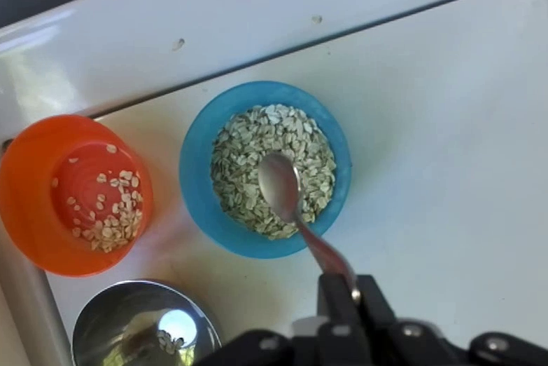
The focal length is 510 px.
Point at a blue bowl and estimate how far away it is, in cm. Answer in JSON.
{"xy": [195, 171], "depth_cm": 36.9}
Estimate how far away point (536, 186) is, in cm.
36.3
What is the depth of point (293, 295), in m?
0.410
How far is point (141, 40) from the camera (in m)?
0.395
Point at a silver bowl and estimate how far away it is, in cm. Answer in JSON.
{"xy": [101, 336], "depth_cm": 38.8}
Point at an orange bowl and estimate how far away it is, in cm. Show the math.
Location: (31, 181)
Edges: (19, 249), (123, 141)
Size in the image = sqrt((123 - 19)^2 + (249 - 141)^2) = 150 px
Physical size ≈ 11.5 cm
Distance = focal length * physical size / size in the image = 510 * 11.5 / 150 = 39.1 cm
